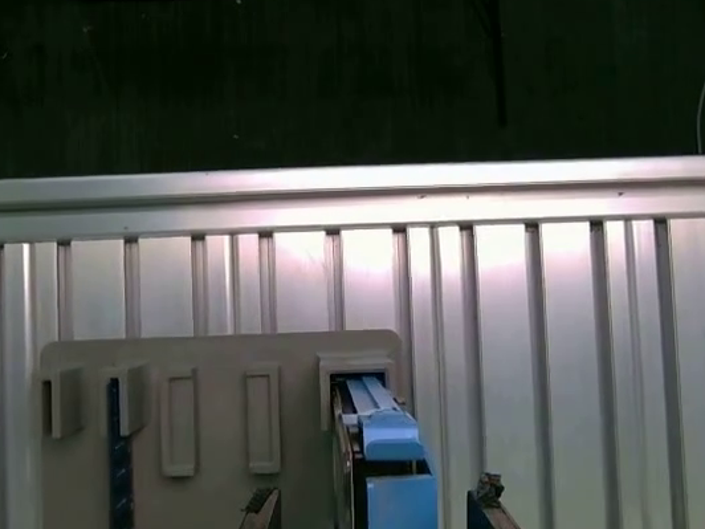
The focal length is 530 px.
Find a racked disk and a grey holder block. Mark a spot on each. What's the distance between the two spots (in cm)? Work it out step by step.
Racked disk: at (398, 517), depth ≈ 14.9 cm
Grey holder block: at (184, 398), depth ≈ 28.9 cm
Difference in the image plane ≈ 10.3 cm
Depth difference = 28.9 - 14.9 = 14.0 cm
Distance = √(difference in the image plane² + depth difference²) = √(10.3² + 14.0²) = 17.4 cm
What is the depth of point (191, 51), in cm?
112.9
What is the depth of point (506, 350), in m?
0.31
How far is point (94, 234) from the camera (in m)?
0.31
